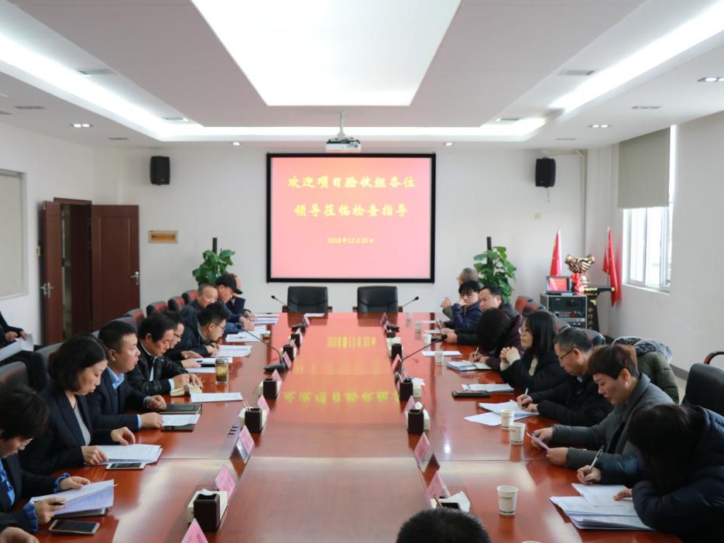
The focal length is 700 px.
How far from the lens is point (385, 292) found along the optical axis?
27.3 feet

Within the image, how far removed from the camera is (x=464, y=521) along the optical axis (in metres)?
1.16

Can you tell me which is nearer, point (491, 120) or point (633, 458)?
point (633, 458)

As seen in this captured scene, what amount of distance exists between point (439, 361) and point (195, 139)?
5.70 m

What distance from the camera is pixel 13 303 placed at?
7823 millimetres

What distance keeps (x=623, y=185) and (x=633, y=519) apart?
759cm

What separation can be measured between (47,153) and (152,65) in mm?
4140

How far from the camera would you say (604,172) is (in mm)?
9754

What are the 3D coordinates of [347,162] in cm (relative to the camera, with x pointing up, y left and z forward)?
(157, 21, 1010)

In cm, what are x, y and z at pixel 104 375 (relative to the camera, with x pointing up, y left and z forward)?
(-49, 121, 328)

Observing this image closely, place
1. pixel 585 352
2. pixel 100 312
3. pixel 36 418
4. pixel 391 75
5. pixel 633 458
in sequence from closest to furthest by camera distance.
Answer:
pixel 36 418, pixel 633 458, pixel 585 352, pixel 391 75, pixel 100 312

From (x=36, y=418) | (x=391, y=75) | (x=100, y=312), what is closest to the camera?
(x=36, y=418)

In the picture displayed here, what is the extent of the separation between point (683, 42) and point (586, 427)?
3.32 m

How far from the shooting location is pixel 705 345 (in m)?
7.12

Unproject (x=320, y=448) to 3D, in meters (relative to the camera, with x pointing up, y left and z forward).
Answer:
(-0.74, 0.17, 2.92)

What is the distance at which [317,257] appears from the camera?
33.5 ft

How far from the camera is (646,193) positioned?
843 centimetres

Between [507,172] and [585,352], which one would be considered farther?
[507,172]

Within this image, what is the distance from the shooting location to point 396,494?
2421mm

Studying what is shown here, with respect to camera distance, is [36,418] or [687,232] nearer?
[36,418]

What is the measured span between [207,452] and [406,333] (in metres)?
3.71

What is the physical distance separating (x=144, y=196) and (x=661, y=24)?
7.45 metres

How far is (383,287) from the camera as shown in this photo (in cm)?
835
